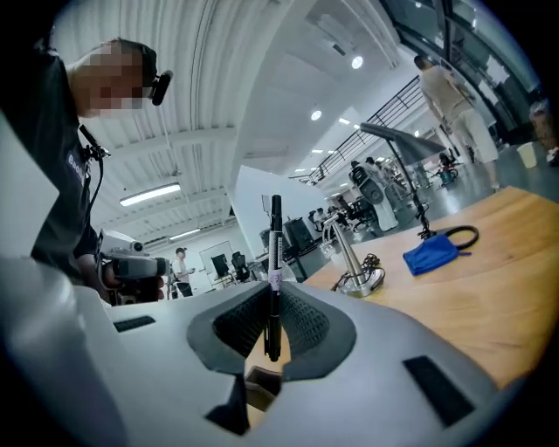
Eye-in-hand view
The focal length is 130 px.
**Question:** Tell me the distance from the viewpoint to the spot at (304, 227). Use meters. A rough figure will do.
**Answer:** ~3.72 m.

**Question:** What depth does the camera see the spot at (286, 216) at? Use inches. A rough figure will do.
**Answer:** ~151 in.

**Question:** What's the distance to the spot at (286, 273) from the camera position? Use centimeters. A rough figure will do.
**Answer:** ~37 cm.

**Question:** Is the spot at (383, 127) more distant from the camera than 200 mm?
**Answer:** Yep.

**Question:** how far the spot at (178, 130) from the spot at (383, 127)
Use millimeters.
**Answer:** ~2200 mm.

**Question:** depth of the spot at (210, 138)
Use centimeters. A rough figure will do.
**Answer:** ~158 cm.

